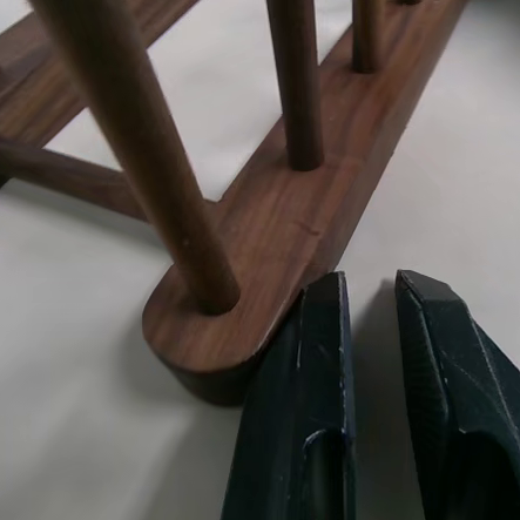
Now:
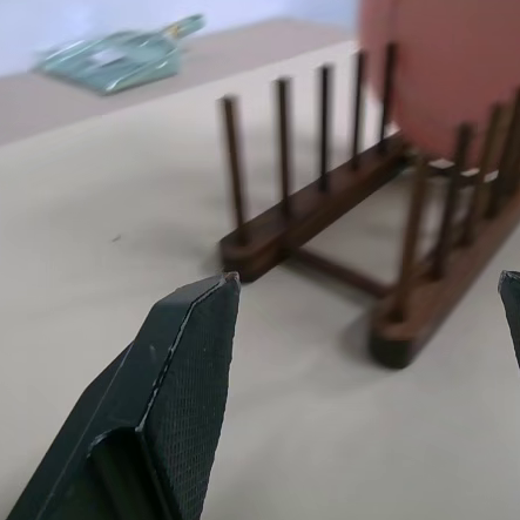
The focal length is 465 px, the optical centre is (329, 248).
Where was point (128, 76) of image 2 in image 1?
out of view
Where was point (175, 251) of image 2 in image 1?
out of view
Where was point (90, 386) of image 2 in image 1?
on the gripper
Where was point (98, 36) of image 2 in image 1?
out of view
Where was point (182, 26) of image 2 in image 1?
out of view
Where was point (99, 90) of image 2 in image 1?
out of view
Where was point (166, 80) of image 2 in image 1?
out of view
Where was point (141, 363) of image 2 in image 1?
on the gripper
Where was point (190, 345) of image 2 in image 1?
on the gripper
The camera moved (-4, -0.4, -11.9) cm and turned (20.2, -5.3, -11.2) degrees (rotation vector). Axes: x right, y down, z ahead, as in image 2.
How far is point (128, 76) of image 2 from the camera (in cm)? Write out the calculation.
Same point in image 1: out of view, so can't triangulate
Depth by eye ≈ 50.6 cm
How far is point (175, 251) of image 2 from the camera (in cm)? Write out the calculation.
Same point in image 1: out of view, so can't triangulate
Depth by eye ≈ 26.6 cm
